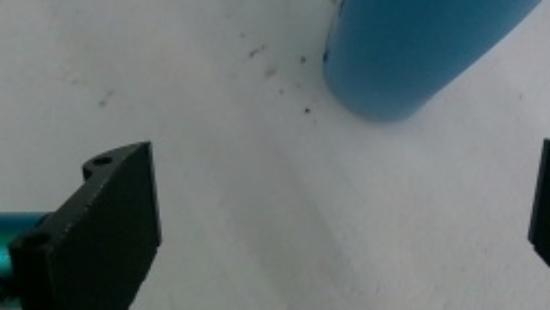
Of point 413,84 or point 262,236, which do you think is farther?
point 262,236

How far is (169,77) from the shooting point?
19.7 centimetres

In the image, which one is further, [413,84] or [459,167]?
[459,167]

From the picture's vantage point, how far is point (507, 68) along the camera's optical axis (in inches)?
7.63

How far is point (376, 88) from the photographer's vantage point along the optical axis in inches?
5.87

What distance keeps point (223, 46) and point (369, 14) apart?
9.5cm

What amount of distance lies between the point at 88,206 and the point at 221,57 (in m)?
0.131

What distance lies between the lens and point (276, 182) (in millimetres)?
190

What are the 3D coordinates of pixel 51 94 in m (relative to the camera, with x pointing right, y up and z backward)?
(-0.092, 0.025, -0.197)

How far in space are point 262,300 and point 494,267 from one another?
0.297 feet

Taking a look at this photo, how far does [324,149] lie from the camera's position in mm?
191

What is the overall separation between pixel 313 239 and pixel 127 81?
3.90 inches

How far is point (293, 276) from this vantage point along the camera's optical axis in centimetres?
18.4

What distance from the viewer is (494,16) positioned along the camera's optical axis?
95 millimetres

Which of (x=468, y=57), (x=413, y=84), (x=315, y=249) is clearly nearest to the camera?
(x=468, y=57)

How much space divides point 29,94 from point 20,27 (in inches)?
1.19

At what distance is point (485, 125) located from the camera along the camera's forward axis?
0.626ft

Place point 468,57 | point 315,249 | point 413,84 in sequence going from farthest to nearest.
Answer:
point 315,249 > point 413,84 > point 468,57

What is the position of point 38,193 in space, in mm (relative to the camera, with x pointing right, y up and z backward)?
(-94, -15, -192)

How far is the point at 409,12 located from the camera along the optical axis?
0.101 metres

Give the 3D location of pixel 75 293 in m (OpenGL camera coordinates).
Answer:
(-0.029, -0.020, -0.071)

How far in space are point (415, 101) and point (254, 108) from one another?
68 millimetres
